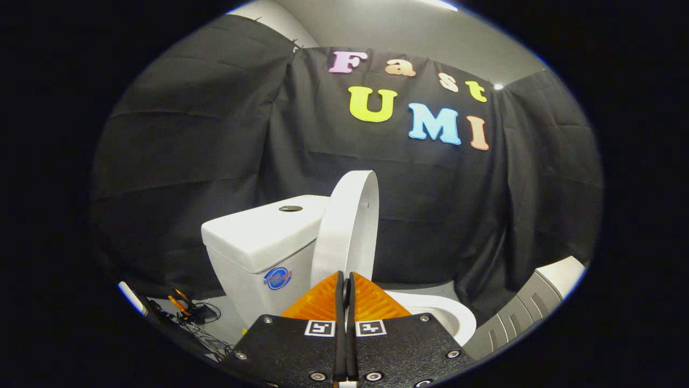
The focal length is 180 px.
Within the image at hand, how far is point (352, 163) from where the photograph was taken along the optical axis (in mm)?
1023

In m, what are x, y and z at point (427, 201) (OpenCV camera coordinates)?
(0.477, 0.004, 1.022)

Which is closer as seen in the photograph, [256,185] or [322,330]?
[322,330]

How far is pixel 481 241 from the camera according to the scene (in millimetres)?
985

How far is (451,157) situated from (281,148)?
1.090 metres

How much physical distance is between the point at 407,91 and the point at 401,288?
1.607 meters

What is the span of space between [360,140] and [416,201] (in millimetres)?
544

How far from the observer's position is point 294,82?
0.935 m

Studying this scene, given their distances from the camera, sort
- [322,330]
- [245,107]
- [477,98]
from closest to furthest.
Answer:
1. [322,330]
2. [245,107]
3. [477,98]

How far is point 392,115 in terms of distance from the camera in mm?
981

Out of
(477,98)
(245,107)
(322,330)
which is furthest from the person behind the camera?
(477,98)

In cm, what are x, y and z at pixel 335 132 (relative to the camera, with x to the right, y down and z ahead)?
(-9.3, -48.6, 100.7)

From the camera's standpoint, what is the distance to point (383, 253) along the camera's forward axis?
108.0 cm

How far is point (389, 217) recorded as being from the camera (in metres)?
1.044

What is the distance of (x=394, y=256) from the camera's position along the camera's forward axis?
1.080 metres

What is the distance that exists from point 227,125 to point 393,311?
1072 millimetres

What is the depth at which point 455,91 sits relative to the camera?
943 mm

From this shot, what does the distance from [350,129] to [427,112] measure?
21.94 inches

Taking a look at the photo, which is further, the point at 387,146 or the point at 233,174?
the point at 387,146

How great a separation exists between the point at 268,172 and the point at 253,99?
0.562m

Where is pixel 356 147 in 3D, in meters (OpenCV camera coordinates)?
(0.036, -0.367, 1.015)

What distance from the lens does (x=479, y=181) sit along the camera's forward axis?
3.223 feet

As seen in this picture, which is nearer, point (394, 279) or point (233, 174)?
point (233, 174)
